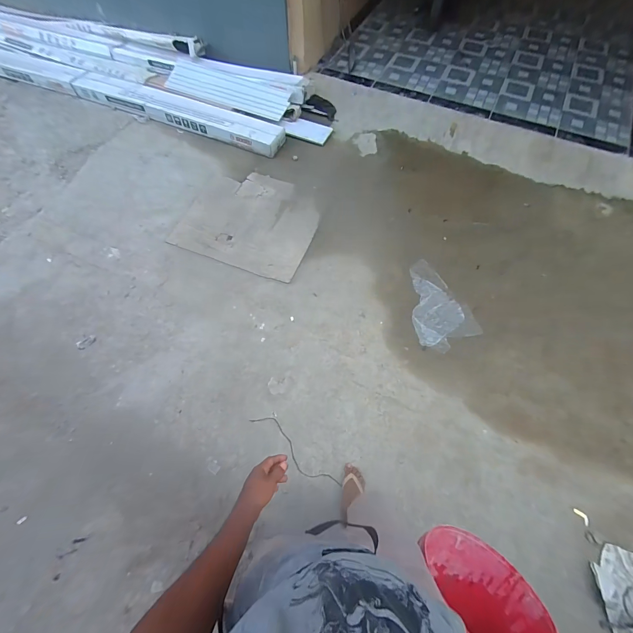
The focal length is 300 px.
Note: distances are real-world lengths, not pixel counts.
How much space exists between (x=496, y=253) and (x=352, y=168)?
1.17m

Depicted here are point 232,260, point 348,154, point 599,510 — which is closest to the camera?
point 599,510

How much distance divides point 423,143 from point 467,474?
226.0 centimetres

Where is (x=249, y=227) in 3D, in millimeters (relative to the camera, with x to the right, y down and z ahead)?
(-459, -609, 2028)

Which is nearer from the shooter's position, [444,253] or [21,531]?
[21,531]

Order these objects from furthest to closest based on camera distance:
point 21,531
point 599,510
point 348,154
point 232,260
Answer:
point 348,154, point 232,260, point 599,510, point 21,531

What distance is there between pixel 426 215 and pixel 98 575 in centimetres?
242.0

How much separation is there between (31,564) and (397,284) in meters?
1.99

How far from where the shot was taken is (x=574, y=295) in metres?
1.66

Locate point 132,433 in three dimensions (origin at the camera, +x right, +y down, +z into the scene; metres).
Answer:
(-0.872, 0.554, 1.402)

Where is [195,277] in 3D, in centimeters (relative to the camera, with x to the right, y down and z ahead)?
(-74.0, -23.8, 181.2)

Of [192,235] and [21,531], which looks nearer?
[21,531]

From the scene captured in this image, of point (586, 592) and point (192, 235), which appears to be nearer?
point (586, 592)

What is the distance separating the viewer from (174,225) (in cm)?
201.1

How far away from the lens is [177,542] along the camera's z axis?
115.0 centimetres

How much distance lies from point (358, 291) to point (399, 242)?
0.48 meters

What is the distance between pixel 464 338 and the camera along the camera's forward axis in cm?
165.1

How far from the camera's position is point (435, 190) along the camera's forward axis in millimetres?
2160

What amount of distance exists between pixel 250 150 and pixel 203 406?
76.54 inches

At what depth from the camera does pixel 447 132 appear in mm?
2283

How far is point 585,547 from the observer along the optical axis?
124.3 cm

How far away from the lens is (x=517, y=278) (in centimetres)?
175.1

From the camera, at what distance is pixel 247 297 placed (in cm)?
175.0
